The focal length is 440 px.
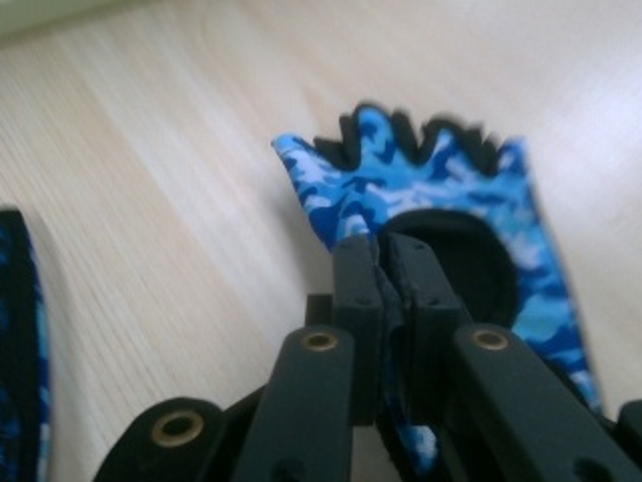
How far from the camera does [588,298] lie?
0.456ft

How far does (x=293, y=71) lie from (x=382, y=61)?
0.04 meters

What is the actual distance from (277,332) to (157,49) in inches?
4.98

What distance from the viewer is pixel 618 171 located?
165mm

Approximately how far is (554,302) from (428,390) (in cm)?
5.5

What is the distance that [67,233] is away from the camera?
0.451ft

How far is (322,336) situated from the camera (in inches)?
2.78

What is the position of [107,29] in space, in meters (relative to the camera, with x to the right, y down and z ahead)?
(-0.087, -0.086, 0.180)

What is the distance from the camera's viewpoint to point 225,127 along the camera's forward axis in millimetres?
161

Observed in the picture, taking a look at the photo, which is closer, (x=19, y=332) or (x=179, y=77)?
(x=19, y=332)

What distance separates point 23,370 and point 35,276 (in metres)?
0.03

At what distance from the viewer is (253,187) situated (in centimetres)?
15.0

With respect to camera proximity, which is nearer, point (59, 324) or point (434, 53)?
point (59, 324)

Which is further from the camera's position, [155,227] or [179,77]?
[179,77]

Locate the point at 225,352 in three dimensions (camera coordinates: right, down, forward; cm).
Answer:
(-2.7, 3.1, 12.4)

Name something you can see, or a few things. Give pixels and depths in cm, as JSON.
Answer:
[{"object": "blue camouflage glove", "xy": [434, 189], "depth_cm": 12.9}]

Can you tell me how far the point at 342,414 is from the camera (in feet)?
0.18

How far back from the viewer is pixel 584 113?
17.8 centimetres
